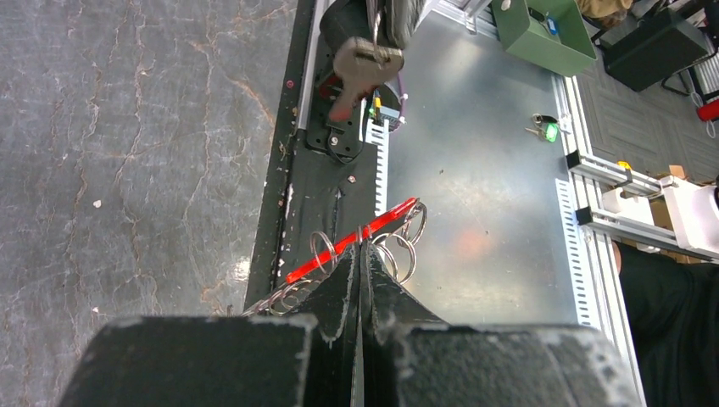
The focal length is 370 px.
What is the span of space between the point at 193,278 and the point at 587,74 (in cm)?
298.4

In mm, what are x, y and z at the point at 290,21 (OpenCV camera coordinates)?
(-107, -261, 519)

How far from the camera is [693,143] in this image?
2941 millimetres

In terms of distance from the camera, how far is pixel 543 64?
742 mm

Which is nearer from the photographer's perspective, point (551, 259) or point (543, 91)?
point (551, 259)

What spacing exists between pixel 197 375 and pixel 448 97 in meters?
0.62

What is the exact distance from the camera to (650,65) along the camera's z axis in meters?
2.63

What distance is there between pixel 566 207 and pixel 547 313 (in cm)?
20.6

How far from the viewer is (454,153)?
566 mm

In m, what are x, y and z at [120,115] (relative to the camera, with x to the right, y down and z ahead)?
(-0.256, -0.093, 0.380)

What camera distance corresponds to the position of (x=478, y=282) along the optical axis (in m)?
0.50

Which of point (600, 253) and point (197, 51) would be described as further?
point (600, 253)

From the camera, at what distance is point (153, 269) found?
34.7cm

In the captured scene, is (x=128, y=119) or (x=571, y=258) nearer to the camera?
(x=128, y=119)

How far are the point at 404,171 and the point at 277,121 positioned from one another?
0.601ft

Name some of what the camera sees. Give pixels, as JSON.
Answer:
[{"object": "flat silvery key", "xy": [360, 63]}, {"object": "strap", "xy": [339, 247]}]

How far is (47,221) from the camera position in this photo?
324mm

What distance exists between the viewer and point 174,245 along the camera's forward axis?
361mm
